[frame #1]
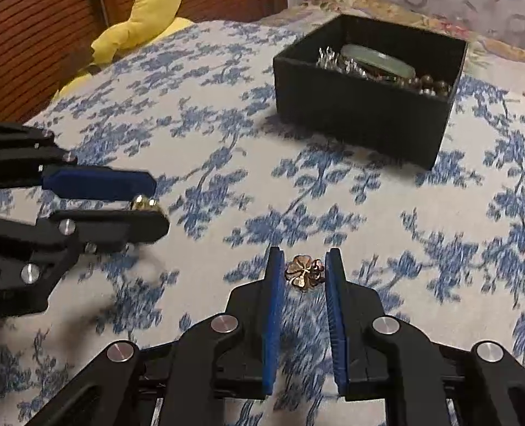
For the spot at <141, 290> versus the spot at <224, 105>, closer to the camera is the spot at <141, 290>.
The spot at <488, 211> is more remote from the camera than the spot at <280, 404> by 1.9 in.
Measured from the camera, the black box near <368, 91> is 7.8 in away.
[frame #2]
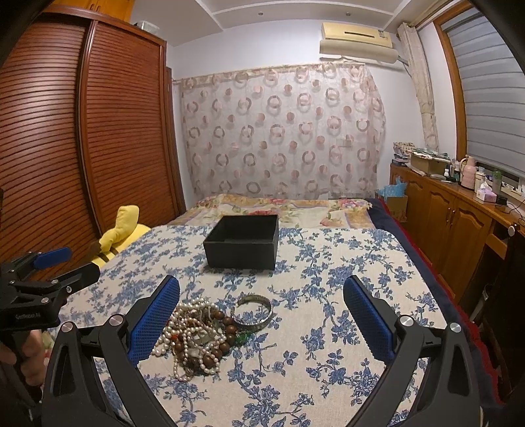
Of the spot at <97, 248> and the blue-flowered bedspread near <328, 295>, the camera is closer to the blue-flowered bedspread near <328, 295>.
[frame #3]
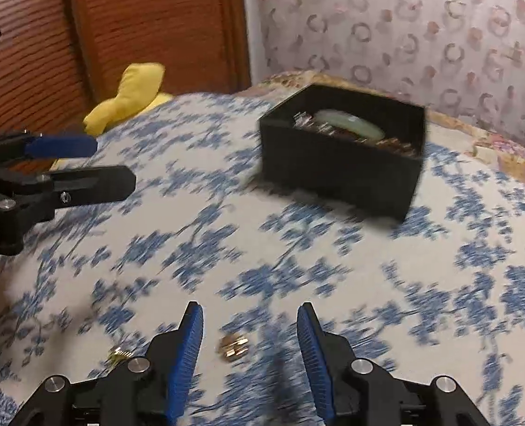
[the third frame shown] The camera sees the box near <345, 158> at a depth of 7.8 in.
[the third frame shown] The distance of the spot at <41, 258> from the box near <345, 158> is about 10.4 in.
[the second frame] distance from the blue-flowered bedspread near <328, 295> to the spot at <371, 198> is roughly 57.4 in
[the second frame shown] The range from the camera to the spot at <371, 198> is 57.9 in.
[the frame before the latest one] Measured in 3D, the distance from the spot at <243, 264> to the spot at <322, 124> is 78.8 in.
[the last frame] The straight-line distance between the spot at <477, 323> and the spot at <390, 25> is 79.5 in.
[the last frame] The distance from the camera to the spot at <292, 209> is 8.7 in.
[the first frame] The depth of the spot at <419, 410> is 2.1 in.
